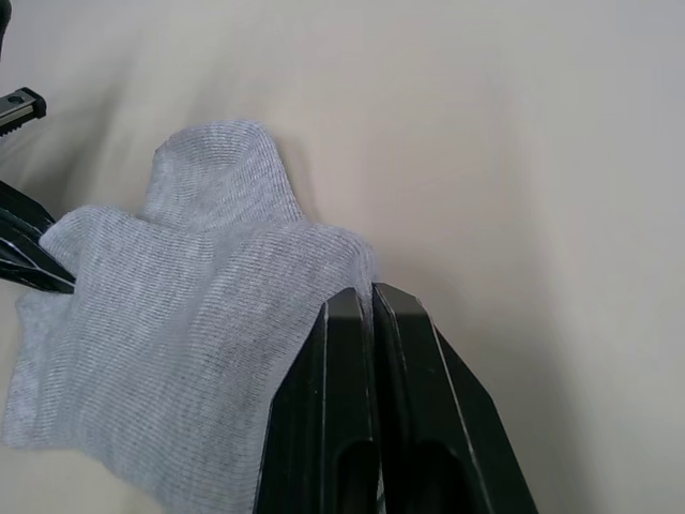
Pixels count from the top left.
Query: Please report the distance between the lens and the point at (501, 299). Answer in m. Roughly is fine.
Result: 0.11
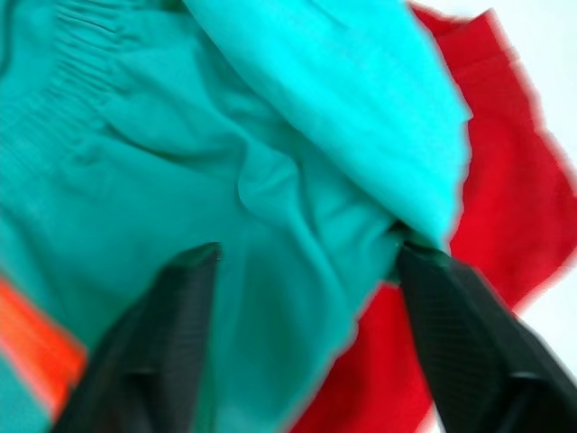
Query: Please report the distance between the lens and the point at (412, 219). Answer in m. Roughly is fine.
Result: 0.10
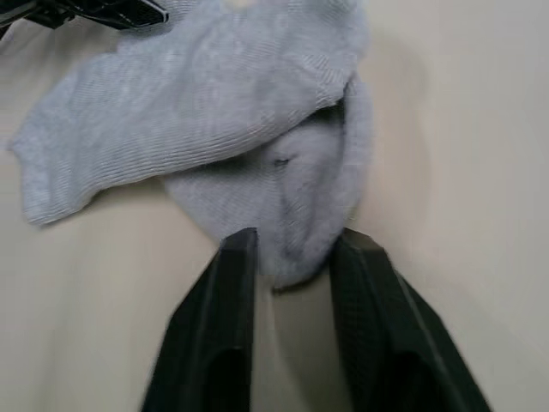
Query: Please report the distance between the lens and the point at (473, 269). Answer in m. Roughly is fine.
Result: 0.09
